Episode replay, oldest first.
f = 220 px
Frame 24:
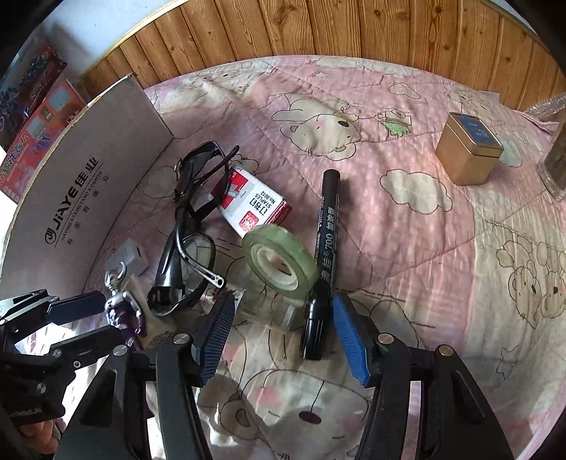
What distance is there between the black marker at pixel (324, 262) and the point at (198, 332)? 8.2 cm
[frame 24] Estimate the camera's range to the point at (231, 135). 22.1 cm
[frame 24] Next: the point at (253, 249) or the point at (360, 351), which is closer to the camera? the point at (360, 351)
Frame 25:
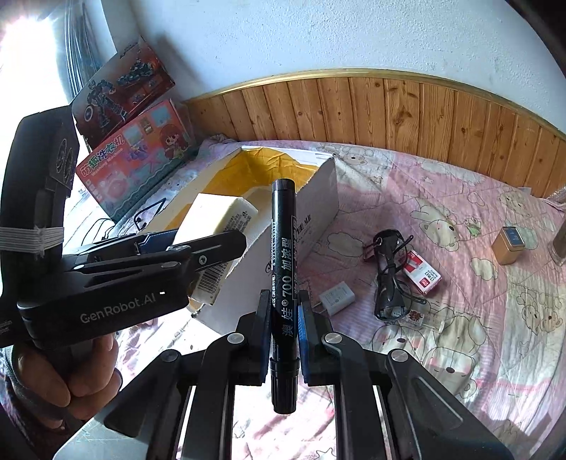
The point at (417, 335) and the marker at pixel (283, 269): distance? 23.6 cm
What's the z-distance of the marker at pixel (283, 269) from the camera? 11.3 cm
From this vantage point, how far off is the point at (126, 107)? 55.8 cm
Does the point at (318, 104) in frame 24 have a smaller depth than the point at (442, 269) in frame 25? yes
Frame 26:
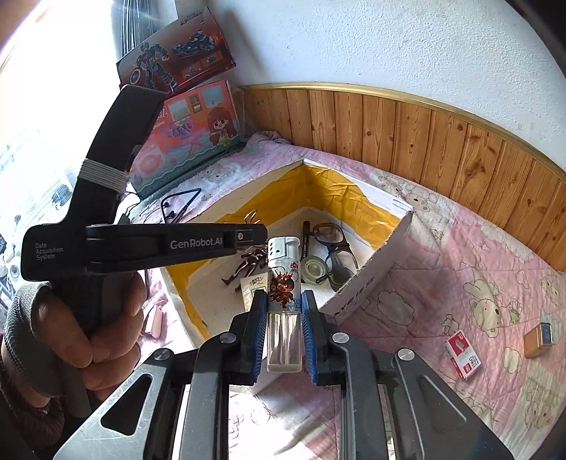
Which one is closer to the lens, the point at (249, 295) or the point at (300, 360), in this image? the point at (300, 360)
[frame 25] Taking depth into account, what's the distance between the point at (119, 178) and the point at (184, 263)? 81.0 cm
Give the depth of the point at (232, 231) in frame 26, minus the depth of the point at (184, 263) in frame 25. 2.3 cm
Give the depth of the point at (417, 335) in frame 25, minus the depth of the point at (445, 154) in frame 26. -15.1 cm
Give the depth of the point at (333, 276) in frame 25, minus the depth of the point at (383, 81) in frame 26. -5.9 cm
